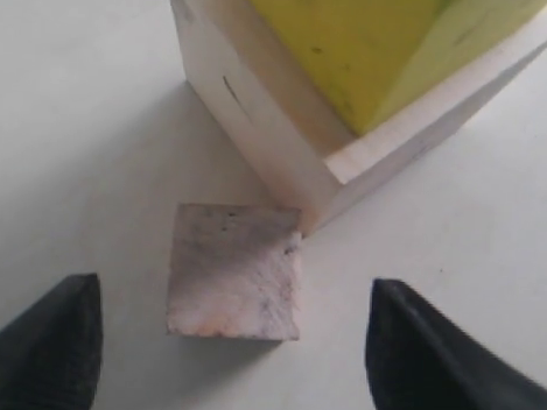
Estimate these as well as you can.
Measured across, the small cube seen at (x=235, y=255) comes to 38 mm.
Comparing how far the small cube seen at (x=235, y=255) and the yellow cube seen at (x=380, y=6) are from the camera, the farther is the small cube.
